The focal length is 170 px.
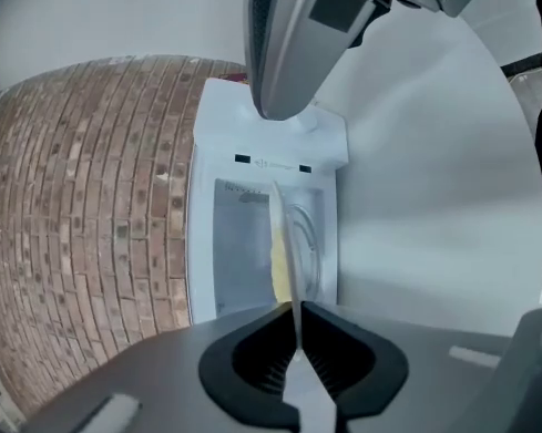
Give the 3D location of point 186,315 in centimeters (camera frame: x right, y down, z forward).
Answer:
(-27.5, 30.2, 46.6)

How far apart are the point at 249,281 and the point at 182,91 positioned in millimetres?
686

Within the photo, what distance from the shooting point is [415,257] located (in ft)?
0.50

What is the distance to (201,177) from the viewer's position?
0.21 m

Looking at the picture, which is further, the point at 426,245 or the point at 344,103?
the point at 344,103

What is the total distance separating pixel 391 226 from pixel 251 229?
36.4 cm

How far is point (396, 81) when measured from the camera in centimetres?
16.8

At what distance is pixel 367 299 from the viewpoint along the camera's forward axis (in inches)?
8.42

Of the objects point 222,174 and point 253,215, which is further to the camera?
point 253,215

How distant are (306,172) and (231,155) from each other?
0.390 feet

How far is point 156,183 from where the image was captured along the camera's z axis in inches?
18.72

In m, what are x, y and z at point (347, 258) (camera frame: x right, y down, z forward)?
(0.129, 0.073, 0.260)

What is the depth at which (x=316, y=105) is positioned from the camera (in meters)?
0.37

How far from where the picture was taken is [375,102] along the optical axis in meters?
0.21

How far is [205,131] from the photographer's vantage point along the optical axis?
20.3 cm

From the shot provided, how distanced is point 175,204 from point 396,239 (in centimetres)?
55.1

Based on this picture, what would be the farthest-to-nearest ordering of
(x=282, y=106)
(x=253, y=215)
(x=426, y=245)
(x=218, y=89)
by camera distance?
(x=253, y=215) > (x=218, y=89) > (x=426, y=245) > (x=282, y=106)
